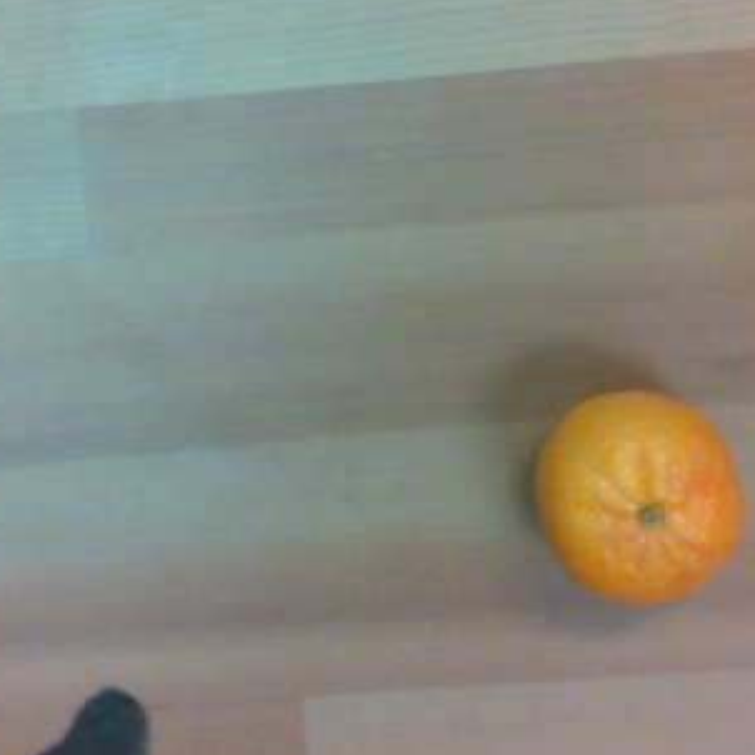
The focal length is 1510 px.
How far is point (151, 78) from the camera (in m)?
0.429
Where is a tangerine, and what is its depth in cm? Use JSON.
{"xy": [638, 496], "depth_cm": 37.6}
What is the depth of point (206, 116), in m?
0.428
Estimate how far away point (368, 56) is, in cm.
42.8
